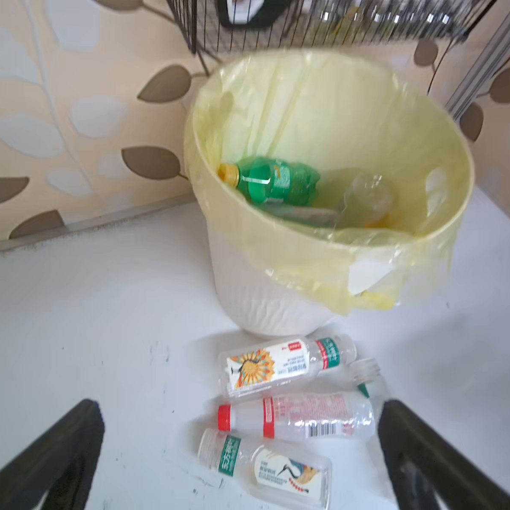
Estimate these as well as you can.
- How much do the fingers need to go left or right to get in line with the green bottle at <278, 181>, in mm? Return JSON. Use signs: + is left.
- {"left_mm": -56}
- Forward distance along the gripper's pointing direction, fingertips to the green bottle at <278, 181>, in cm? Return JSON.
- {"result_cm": 33.2}
